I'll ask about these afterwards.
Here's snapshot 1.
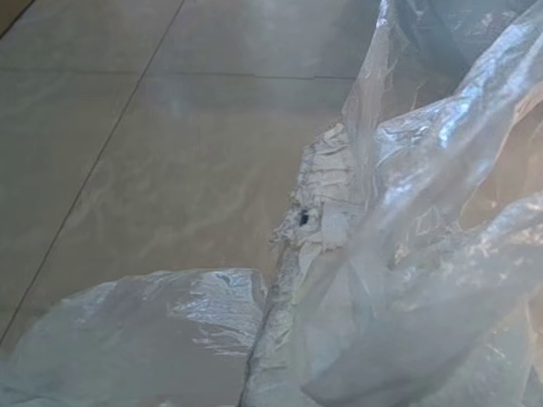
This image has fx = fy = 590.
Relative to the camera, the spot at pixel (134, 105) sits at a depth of 1.24 m.
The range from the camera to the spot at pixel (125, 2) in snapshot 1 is 1.56 m.
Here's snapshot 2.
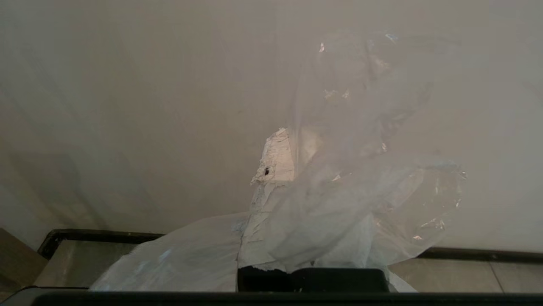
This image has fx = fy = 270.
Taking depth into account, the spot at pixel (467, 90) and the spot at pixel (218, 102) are 0.37 m apart.
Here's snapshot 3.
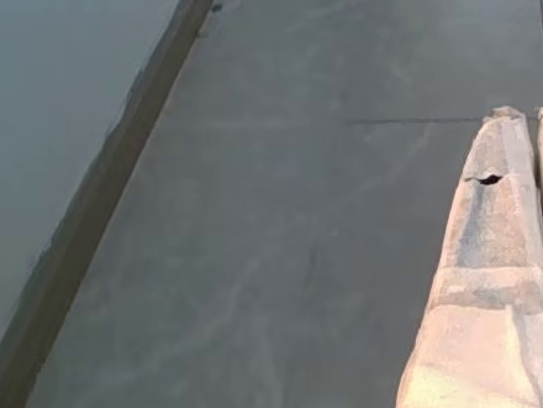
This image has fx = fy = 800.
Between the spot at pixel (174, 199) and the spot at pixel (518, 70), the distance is 0.55 m.
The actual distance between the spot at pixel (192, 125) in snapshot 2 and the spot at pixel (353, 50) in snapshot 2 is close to 0.28 m.
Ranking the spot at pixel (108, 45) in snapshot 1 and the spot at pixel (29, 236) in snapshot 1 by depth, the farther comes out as the spot at pixel (108, 45) in snapshot 1.
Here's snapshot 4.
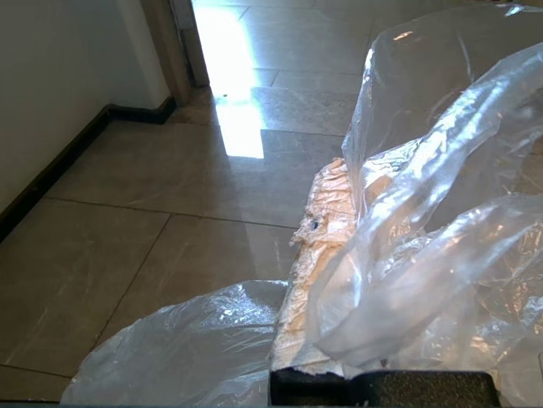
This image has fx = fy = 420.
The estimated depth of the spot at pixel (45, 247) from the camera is 1.02 m.
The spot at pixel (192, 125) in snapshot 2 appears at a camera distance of 0.47 m.
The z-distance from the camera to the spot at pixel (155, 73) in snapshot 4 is 1.28 m.
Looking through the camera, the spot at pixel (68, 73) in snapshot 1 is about 1.34 m away.
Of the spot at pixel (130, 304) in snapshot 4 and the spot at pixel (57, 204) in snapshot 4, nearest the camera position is the spot at pixel (130, 304) in snapshot 4.
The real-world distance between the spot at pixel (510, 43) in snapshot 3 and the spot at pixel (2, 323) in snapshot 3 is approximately 0.84 m.
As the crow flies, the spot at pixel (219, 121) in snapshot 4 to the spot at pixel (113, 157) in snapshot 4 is 0.32 m.
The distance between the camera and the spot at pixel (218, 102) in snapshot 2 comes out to 0.44 m.
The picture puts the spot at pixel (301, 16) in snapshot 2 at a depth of 0.34 m.
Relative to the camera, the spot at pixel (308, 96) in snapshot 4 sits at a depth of 1.38 m.
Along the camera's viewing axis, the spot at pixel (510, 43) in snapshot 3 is 1.27 m out.
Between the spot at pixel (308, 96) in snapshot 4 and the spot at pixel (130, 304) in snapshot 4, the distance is 0.85 m.
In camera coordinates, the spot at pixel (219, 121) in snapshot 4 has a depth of 1.33 m.
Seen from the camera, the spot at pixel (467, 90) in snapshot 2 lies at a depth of 0.40 m.
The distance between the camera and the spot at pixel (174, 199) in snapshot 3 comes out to 1.13 m.
